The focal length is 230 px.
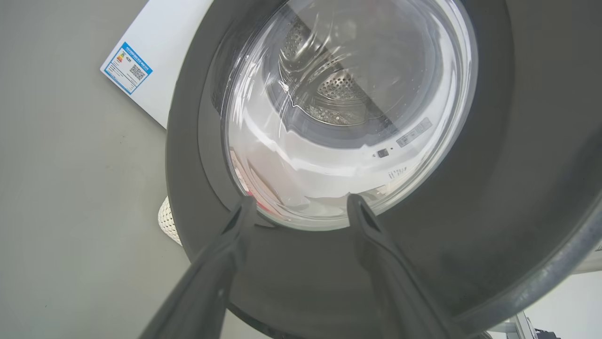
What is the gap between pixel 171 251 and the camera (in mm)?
551

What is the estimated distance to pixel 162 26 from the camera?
1.188 ft

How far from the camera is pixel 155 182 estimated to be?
0.56m

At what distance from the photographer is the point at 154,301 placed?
48.4cm
